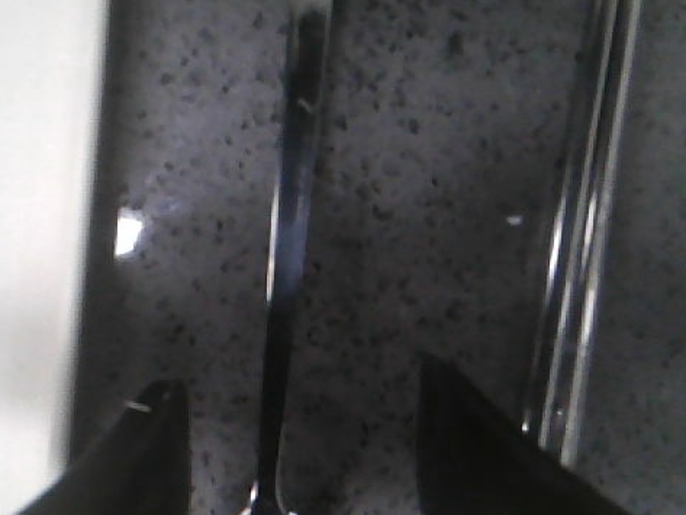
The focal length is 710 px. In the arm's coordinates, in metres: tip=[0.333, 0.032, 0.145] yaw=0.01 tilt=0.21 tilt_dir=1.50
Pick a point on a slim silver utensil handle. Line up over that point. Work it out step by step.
Slim silver utensil handle: at (309, 23)
Where the gripper would land: (308, 370)
Gap right in the image ≈ 0.002 m
Gap up in the image ≈ 0.068 m
Image right, in the arm's axes = (cos(yaw), sin(yaw)) = (cos(0.01), sin(0.01)) = (1.000, 0.010)
Image up, in the arm's axes = (-sin(yaw), cos(yaw)) = (-0.010, 1.000)
Move = gap right × image right + gap up × image up = 0.002 × (1.000, 0.010) + 0.068 × (-0.010, 1.000) = (0.001, 0.068) m
New position = tip + move = (0.333, 0.032) + (0.001, 0.068) = (0.334, 0.100) m
Distance to move = √(0.001² + 0.068²) = 0.068 m
Already lined up (within 0.02 m)? 0.068 ≥ 0.02, so no
